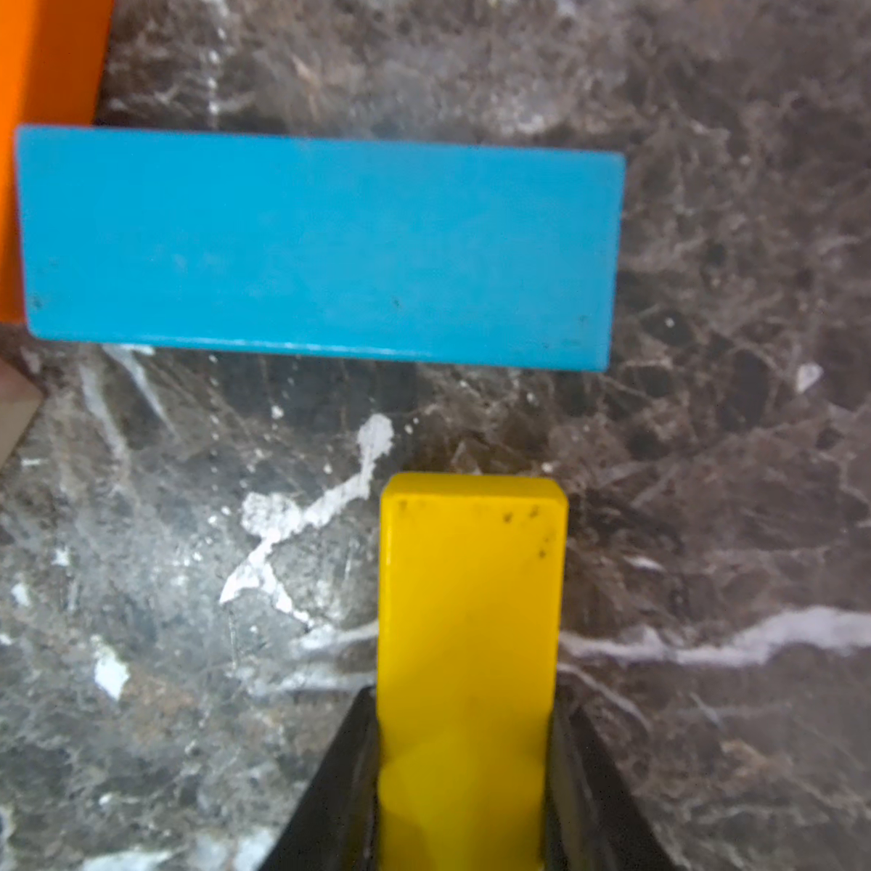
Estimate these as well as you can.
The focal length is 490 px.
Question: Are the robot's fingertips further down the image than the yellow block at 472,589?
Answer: yes

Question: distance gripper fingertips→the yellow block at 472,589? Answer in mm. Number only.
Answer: 34

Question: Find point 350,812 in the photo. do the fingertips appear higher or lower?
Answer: higher

